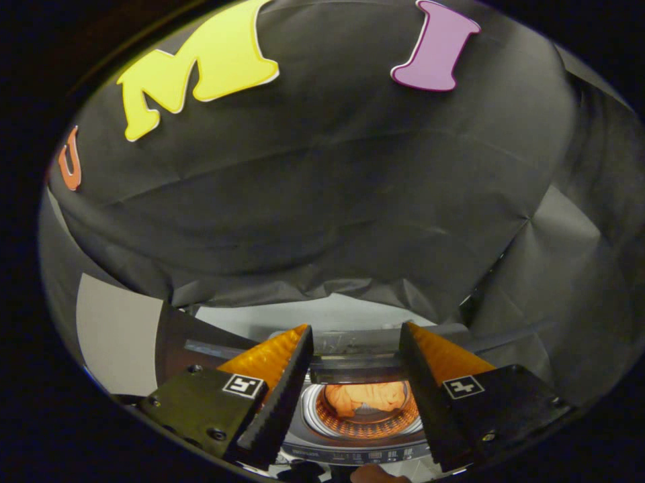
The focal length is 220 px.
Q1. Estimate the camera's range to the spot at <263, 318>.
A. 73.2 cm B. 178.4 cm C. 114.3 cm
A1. C

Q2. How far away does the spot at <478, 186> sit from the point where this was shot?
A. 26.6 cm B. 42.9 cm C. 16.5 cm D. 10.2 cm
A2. B

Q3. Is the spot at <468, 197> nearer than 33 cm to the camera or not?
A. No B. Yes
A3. A

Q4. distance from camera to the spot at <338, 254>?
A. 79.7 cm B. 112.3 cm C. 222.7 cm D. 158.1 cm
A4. A

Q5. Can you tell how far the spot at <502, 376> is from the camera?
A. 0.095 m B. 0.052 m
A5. B

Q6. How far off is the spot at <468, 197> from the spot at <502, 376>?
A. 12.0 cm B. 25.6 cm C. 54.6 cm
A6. C

